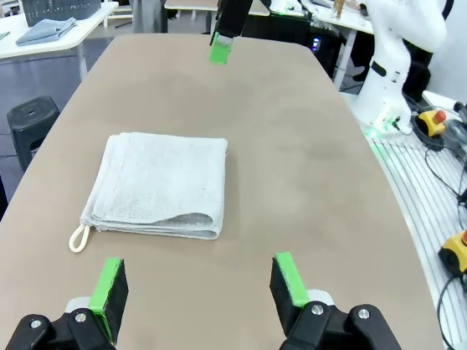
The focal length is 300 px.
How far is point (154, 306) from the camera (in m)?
0.303
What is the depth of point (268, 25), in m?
1.702
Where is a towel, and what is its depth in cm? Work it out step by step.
Location: (161, 182)
Edges: (91, 191), (223, 198)
Apparent size = √((223 − 91)² + (198 − 191)²) = 132 px
Real size ≈ 18.1 cm
Distance = focal length × real size / apparent size = 300 × 18.1 / 132 = 41.1 cm
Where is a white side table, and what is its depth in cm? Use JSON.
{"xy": [89, 27], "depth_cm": 94.7}
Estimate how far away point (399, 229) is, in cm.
38.2
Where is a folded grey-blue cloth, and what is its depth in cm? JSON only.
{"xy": [44, 29], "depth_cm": 81.7}
